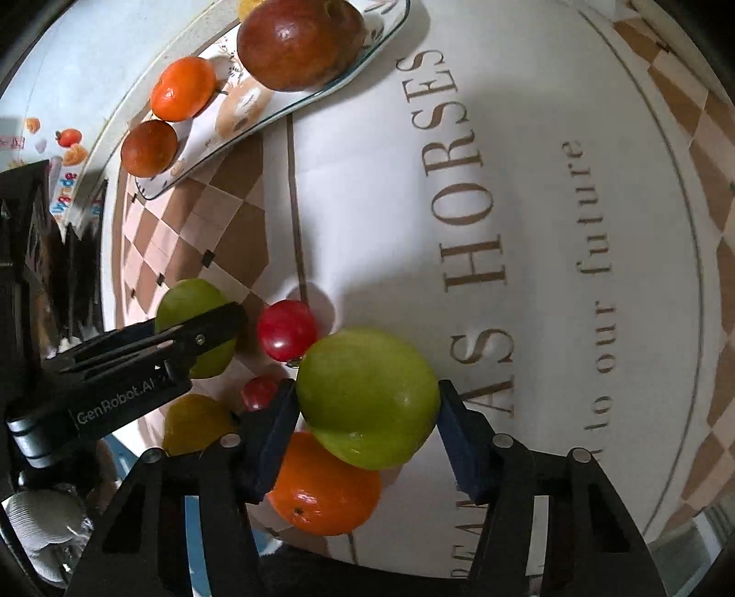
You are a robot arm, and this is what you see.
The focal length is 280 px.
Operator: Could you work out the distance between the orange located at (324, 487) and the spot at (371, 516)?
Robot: 7.3 centimeters
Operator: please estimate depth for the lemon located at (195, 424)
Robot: 15.0 centimeters
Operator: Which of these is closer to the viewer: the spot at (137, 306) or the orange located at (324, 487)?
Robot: the orange located at (324, 487)
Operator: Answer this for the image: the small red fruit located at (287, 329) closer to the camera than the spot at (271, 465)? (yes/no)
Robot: no
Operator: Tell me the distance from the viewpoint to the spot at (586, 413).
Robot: 10.1 centimeters
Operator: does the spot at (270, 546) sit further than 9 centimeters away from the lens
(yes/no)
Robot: yes
